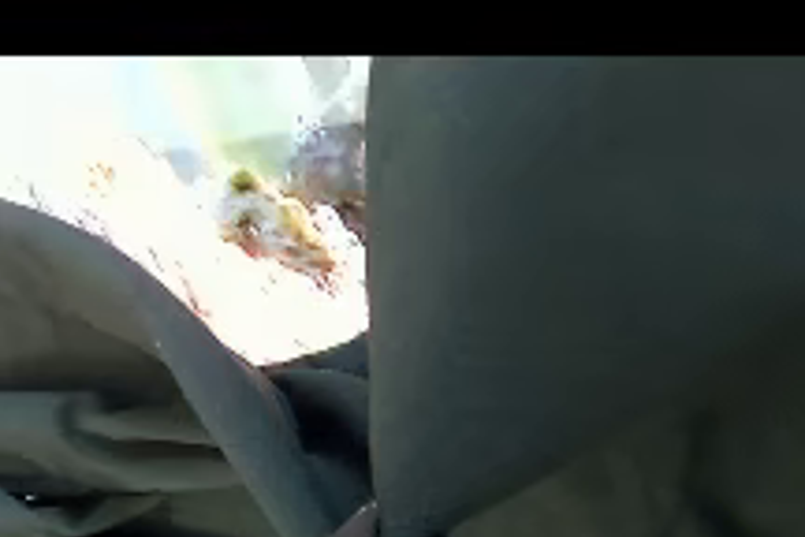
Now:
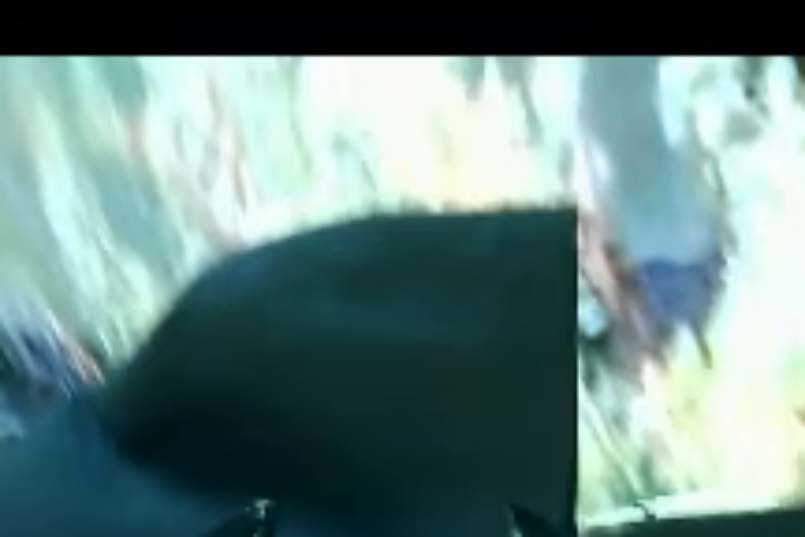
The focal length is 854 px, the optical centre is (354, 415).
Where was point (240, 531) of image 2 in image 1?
on the gripper
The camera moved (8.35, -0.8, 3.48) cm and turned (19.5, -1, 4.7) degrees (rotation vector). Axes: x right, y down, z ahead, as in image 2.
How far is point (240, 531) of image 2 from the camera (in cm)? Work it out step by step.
Same point in image 1: it moves with the camera, so can't triangulate
Estimated depth ~ 15.0 cm
